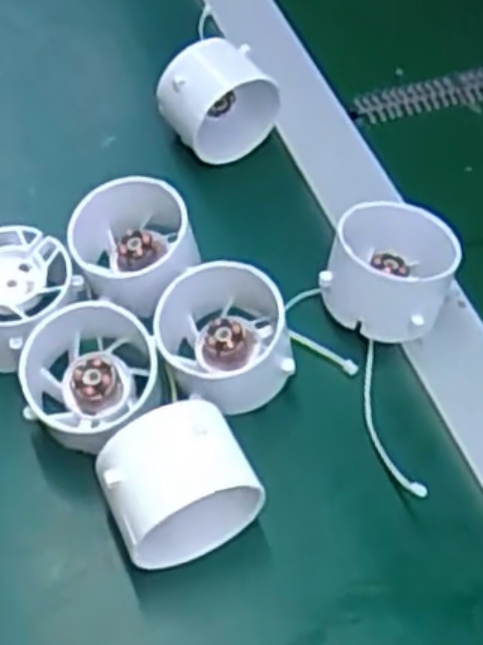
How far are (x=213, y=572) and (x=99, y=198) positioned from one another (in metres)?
0.16

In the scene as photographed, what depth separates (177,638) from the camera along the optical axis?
1.115 feet

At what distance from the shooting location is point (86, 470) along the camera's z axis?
36.9 cm

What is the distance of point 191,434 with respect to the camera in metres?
0.33

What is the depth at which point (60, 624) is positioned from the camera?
1.120ft

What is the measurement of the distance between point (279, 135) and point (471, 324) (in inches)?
5.03

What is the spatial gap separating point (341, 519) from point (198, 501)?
0.07 metres

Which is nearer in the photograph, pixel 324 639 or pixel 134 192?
pixel 324 639

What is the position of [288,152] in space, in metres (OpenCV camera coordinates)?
(0.023, -0.084, 0.466)

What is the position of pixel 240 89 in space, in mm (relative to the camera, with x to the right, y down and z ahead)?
(0, -110, 446)

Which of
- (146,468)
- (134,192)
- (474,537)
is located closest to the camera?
(146,468)

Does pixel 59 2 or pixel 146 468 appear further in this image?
pixel 59 2

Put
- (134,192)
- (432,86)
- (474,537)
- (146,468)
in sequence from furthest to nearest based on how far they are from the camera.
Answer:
(432,86) → (134,192) → (474,537) → (146,468)

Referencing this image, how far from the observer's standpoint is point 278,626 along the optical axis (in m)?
0.34

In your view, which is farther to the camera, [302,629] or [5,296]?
[5,296]

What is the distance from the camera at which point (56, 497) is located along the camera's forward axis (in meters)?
0.37

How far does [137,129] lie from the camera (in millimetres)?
476

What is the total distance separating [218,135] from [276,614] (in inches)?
8.73

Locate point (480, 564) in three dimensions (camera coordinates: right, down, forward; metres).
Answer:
(0.085, 0.085, 0.359)

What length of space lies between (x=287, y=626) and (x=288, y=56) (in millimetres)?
255

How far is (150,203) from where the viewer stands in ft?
1.34

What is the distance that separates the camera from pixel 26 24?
52.9cm

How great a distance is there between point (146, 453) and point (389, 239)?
0.479 ft
